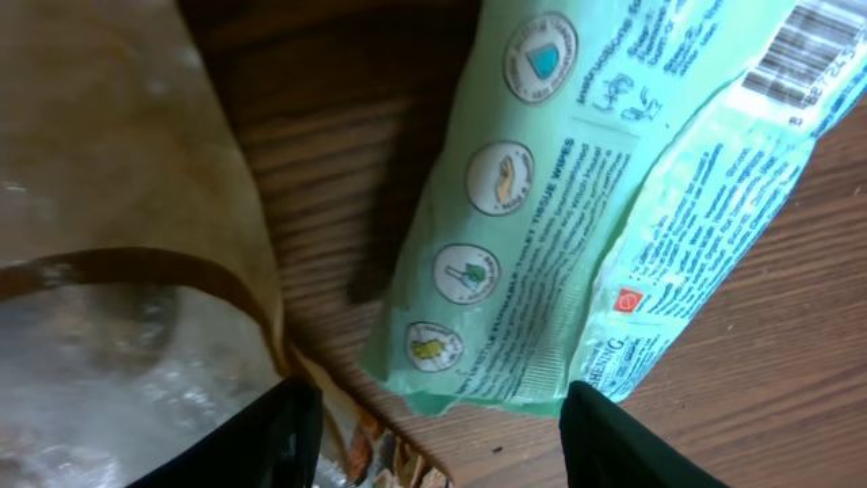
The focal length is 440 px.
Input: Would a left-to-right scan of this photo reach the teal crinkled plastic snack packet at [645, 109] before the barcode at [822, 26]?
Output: Yes.
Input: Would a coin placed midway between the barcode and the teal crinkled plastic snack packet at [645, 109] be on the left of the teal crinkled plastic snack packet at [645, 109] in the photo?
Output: No.
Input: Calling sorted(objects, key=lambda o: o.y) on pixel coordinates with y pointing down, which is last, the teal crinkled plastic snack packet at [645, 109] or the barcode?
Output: The teal crinkled plastic snack packet.
